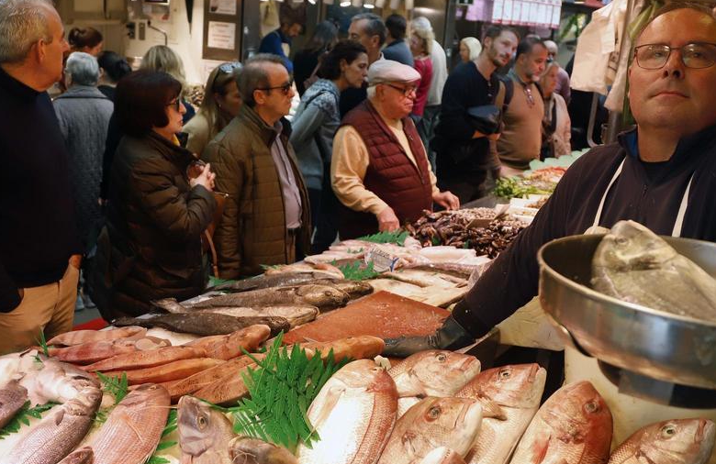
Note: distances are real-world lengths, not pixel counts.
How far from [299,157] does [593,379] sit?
5143 millimetres

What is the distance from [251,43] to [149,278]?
5.32 metres

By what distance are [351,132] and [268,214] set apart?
3.44 feet

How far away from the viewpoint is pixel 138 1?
959cm

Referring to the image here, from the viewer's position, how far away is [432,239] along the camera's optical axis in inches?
216

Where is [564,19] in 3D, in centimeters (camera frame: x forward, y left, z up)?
(2038, -515, 532)

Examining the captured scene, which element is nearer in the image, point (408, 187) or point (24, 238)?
point (24, 238)

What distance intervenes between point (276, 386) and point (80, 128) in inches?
186

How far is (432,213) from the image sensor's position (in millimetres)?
5942

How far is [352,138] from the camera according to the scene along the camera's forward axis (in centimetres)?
606

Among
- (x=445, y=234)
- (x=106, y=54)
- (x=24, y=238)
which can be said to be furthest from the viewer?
(x=106, y=54)

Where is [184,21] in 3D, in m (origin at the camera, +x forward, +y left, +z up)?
(9.79, 2.14, 2.59)

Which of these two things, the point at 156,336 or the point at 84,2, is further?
the point at 84,2

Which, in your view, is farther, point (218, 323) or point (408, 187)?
point (408, 187)

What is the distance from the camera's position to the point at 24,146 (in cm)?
405

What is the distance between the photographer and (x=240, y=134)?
5384mm

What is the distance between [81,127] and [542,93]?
20.3ft

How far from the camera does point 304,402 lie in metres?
2.33

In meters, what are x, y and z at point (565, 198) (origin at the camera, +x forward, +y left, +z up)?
(2.92, -0.75, 0.12)

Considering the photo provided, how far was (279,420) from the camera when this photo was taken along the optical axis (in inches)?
87.8

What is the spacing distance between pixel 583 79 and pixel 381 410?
329cm

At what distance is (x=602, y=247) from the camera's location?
4.60 ft

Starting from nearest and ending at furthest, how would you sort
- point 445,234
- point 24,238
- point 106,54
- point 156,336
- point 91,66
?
point 156,336, point 24,238, point 445,234, point 91,66, point 106,54
